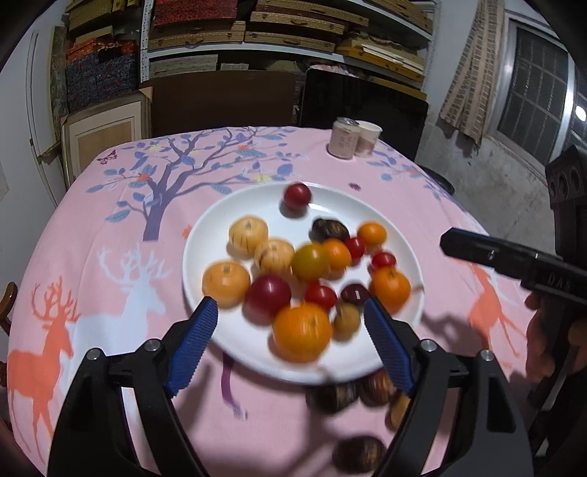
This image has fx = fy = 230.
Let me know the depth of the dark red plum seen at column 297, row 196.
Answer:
I'd estimate 290 millimeters.
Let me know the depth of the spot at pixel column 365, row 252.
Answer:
I'd estimate 251 millimeters.
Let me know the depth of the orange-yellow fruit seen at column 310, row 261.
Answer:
I'd estimate 199 millimeters.
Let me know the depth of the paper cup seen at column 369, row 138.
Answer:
I'd estimate 488 millimeters.
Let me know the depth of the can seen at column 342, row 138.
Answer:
I'd estimate 467 millimeters.
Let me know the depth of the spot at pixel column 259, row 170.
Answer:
I'd estimate 403 millimeters.
